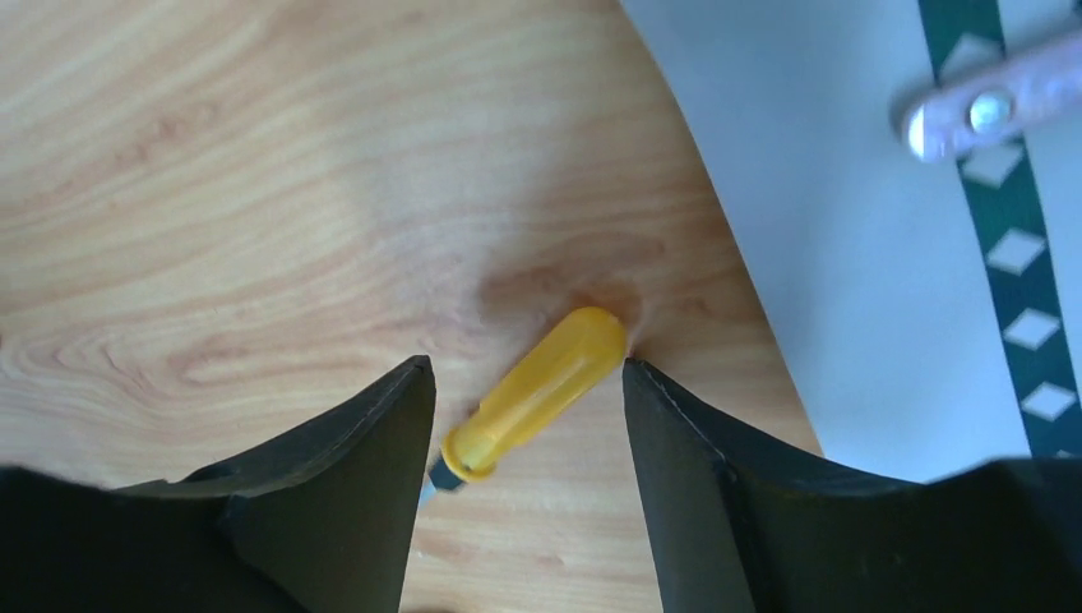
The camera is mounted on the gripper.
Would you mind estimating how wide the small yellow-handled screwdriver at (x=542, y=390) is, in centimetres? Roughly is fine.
It measures about 2 centimetres.

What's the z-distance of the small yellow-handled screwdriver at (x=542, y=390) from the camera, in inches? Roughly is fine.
That's 6 inches.

